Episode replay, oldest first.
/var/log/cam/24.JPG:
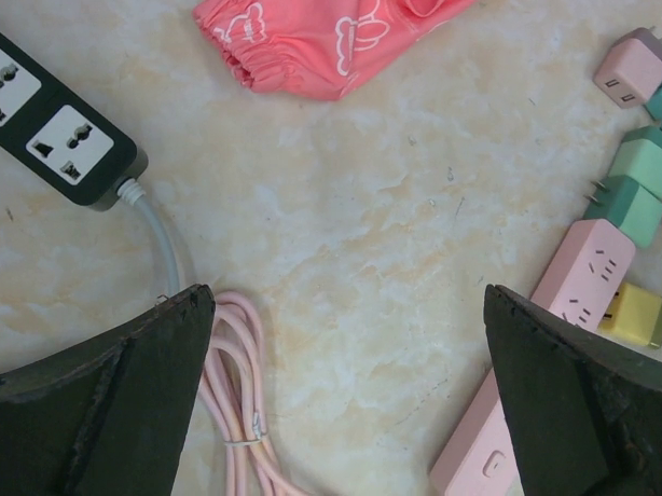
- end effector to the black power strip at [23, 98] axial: 142 millimetres
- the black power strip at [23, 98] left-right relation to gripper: Left
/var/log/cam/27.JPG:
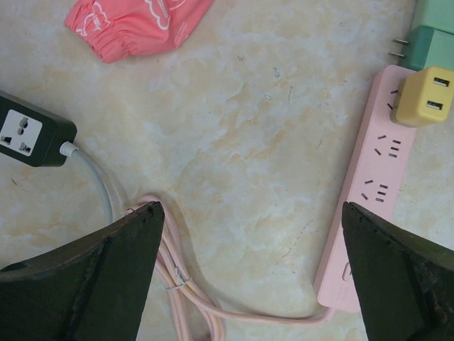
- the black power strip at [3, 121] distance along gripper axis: 133 millimetres
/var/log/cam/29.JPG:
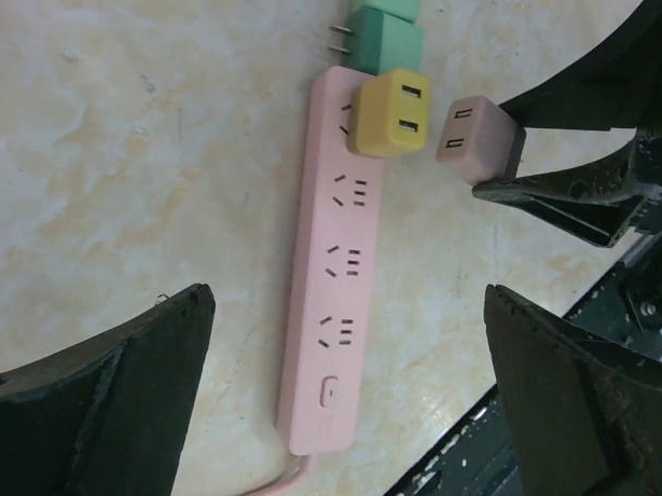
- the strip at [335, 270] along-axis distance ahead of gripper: 82 millimetres
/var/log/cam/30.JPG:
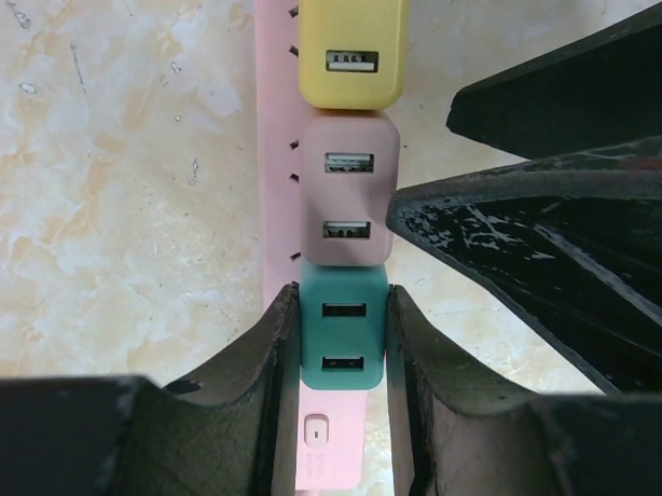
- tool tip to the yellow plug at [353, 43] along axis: 23 millimetres
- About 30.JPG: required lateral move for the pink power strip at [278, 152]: Left
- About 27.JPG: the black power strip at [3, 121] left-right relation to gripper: Left
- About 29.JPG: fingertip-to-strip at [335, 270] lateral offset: Left: 7 millimetres
